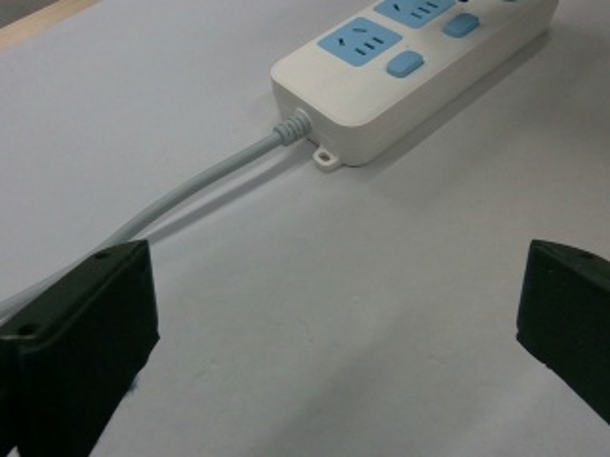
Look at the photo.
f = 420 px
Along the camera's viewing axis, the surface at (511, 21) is 21.5 cm out.
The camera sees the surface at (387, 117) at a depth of 19.3 cm.
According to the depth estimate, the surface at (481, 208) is 18.6 cm from the camera.
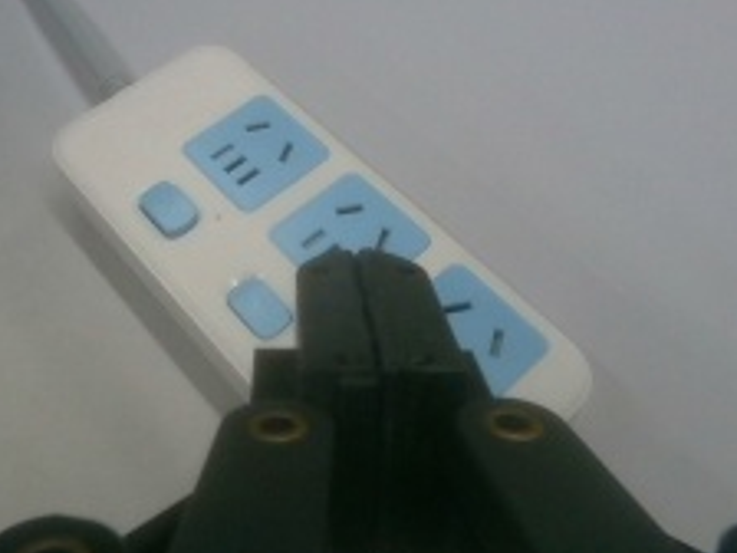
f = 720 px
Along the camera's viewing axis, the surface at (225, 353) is 18.7 cm out.
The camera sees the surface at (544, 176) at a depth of 25.6 cm.
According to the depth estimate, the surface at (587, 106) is 27.2 cm from the camera.
